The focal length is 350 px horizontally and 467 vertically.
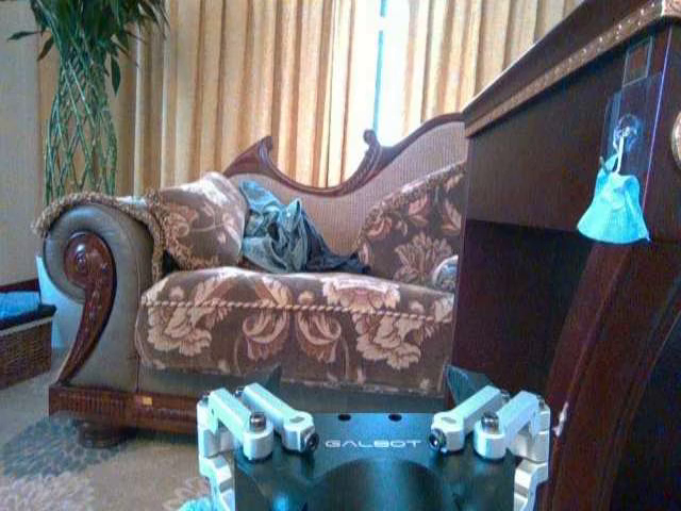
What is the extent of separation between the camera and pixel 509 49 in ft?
7.843

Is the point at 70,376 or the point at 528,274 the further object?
the point at 70,376

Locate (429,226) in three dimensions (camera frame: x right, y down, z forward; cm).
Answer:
(39.9, -12.6, 160.9)

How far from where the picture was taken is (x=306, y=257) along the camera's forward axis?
62.12 inches

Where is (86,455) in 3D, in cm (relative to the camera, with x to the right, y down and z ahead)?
(-81.1, 45.6, 109.2)

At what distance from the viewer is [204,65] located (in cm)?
241.5

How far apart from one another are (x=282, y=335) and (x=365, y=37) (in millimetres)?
1992

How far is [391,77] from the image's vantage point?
8.226 feet

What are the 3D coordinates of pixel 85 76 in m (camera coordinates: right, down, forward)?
(-1.322, -0.718, 1.772)

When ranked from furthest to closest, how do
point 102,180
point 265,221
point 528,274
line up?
point 102,180 > point 265,221 > point 528,274

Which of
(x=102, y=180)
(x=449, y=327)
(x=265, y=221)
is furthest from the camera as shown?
(x=102, y=180)

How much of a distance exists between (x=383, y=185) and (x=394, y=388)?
3.549 feet

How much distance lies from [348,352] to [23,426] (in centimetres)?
114.8

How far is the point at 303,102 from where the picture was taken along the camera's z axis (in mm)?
2426

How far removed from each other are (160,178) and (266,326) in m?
1.897

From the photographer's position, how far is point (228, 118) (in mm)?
2422

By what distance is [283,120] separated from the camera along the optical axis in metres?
2.442

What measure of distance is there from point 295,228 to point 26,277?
2023 millimetres

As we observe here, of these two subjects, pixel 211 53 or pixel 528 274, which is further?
pixel 211 53

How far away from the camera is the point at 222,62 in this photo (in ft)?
7.955

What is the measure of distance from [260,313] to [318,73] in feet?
5.798

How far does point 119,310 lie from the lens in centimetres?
107.0

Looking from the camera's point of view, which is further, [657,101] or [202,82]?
[202,82]
